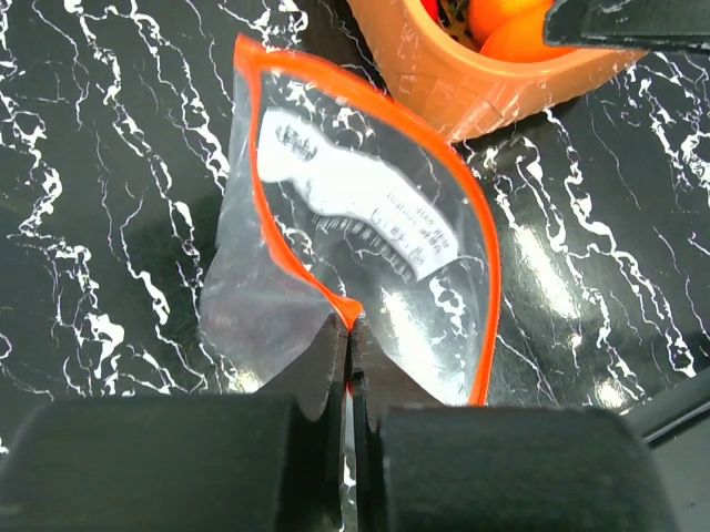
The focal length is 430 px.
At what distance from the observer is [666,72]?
0.458m

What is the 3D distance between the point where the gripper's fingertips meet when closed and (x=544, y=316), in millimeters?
332

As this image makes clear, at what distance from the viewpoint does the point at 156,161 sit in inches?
16.22

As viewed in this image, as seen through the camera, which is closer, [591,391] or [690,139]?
[591,391]

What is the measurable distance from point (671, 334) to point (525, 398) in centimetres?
16.6

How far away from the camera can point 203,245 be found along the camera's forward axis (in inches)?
16.02

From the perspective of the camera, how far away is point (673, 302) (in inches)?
17.06

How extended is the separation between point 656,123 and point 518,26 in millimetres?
245

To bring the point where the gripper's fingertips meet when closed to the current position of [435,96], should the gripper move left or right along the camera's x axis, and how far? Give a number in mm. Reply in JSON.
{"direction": "right", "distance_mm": 62}

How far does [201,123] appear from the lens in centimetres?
41.9

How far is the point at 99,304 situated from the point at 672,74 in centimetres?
62.7

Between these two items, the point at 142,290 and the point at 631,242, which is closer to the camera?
the point at 142,290

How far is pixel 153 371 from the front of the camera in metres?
0.392

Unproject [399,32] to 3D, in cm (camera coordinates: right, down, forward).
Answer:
(3.1, -16.7, 30.3)

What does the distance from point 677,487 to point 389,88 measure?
1.538 ft

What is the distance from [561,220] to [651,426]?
0.729 ft

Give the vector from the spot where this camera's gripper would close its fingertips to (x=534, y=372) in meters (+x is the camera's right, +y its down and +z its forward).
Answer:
(0.174, 0.080, 0.267)

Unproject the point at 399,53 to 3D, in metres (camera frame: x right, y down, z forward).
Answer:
(0.033, -0.163, 0.324)

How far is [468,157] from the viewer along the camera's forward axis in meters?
0.433

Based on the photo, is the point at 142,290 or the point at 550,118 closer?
the point at 142,290

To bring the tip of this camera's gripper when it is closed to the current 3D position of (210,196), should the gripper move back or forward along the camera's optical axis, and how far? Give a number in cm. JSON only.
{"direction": "forward", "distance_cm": 26.3}

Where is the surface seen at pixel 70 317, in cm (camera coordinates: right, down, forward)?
(-26.2, 4.4, 39.2)

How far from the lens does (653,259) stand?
1.431 ft

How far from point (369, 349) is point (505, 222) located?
1.164 feet

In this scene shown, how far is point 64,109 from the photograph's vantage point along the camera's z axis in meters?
0.411
